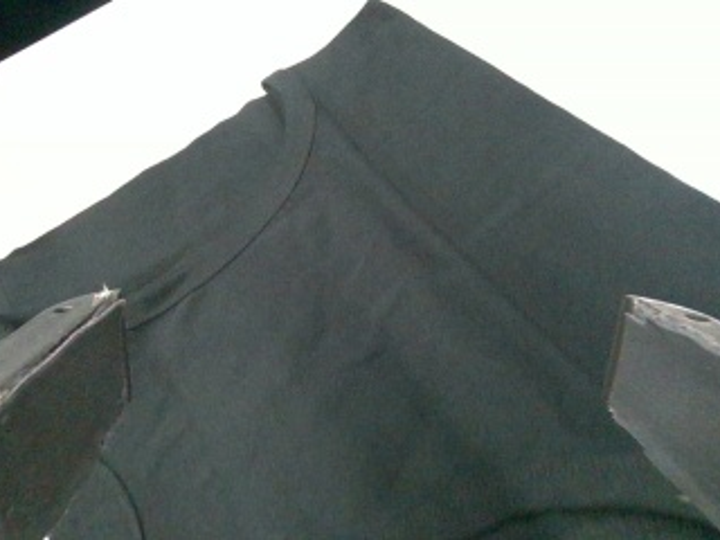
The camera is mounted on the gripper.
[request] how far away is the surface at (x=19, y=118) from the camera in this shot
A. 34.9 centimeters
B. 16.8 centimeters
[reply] A
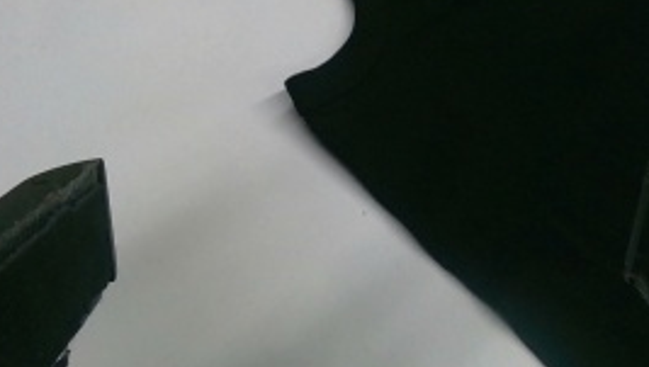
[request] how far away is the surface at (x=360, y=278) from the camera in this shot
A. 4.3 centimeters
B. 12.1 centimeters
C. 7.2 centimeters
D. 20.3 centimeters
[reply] D
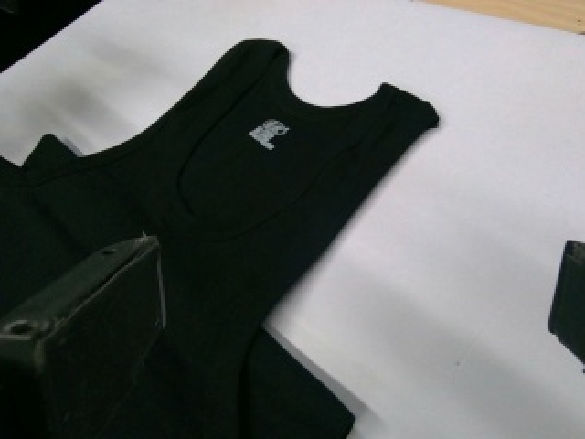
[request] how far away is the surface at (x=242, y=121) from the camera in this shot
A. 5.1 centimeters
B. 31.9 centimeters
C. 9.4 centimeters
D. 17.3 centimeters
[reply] B
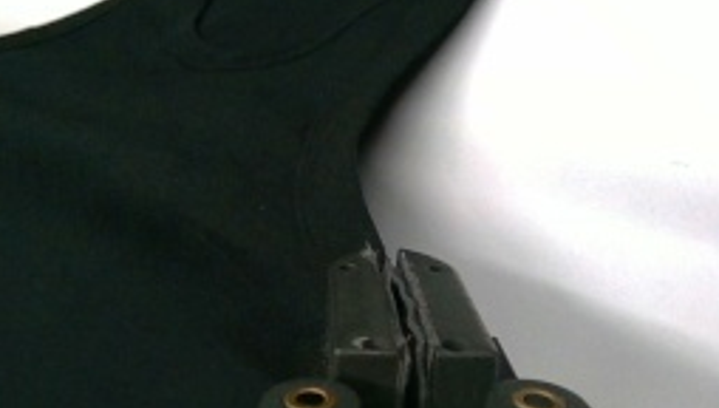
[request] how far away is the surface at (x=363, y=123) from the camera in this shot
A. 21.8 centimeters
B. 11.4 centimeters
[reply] A
